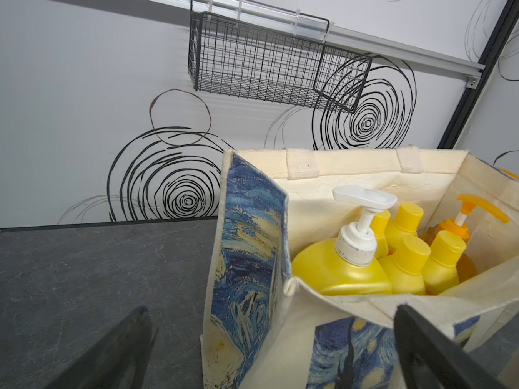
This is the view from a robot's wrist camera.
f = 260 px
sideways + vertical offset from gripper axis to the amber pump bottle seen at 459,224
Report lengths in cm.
24 right / 12 down
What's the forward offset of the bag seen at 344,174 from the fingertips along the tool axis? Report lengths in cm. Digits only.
21
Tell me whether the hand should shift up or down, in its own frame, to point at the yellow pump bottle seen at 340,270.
down
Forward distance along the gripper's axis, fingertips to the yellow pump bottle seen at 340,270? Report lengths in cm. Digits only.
11
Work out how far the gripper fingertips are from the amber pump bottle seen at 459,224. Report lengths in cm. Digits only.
33
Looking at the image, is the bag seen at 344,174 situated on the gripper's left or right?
right
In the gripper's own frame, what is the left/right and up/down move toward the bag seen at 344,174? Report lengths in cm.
9 right / 6 down
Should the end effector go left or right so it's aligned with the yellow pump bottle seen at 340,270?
right
